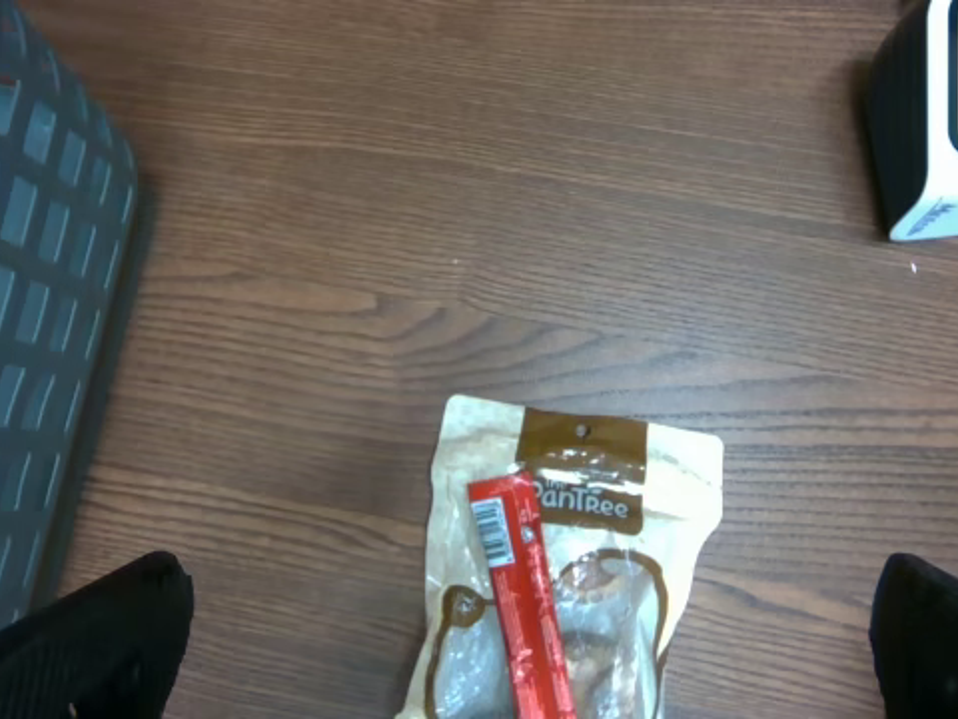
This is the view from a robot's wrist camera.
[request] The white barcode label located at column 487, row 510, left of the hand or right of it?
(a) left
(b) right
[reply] a
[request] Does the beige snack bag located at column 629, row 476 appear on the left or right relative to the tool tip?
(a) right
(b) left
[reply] a
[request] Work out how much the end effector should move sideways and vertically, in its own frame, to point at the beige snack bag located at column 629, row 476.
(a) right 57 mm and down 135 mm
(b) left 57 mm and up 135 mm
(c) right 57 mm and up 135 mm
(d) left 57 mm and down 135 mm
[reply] a
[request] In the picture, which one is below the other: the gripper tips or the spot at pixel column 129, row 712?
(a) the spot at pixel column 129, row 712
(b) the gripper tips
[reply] a
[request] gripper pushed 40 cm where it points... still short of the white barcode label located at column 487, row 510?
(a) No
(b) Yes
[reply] a
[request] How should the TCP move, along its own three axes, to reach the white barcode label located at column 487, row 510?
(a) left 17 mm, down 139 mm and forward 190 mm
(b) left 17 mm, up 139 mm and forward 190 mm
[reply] a
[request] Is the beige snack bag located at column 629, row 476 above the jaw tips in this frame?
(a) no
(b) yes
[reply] b
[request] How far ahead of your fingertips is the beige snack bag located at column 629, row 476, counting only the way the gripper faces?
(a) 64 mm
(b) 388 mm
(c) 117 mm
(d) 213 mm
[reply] d
